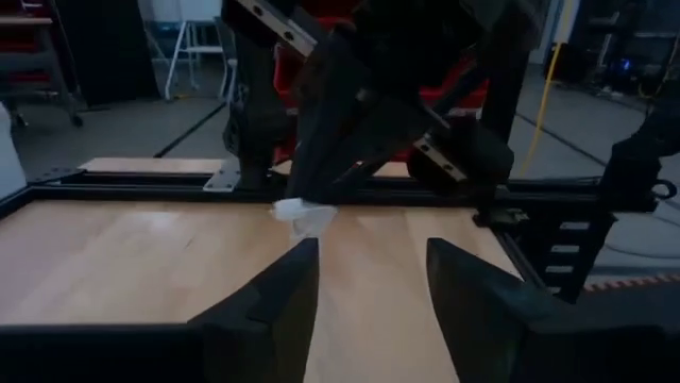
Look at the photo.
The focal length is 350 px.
Pixel [520, 130] is how far from the camera?
Answer:
I'd say 11.3 feet.
How far back from the lens is pixel [413, 121]?
Answer:
Depth: 0.6 feet.
How far does the camera sit from pixel [209, 147]?
Answer:
Estimated at 9.2 feet.
In this image, is pixel [201, 116] over 9 feet away from the camera?
Answer:
Yes
Between pixel [634, 35] and pixel [413, 121], how far is it?
Answer:
19.6 feet
Which has the larger depth value, pixel [79, 178] or pixel [367, 323]?
Answer:
Pixel [79, 178] is further.
